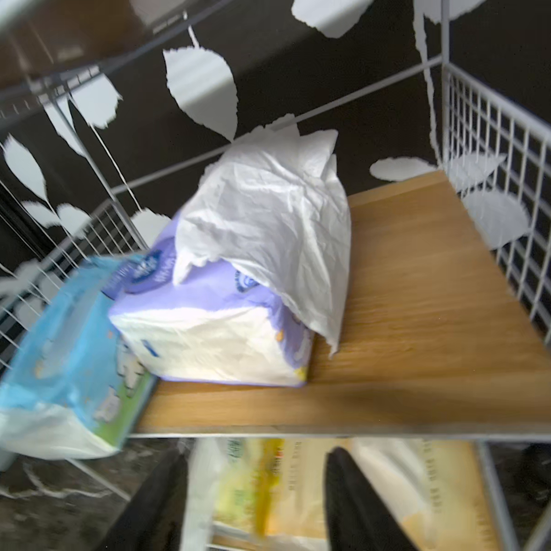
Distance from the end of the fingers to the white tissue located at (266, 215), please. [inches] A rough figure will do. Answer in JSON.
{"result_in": 4}

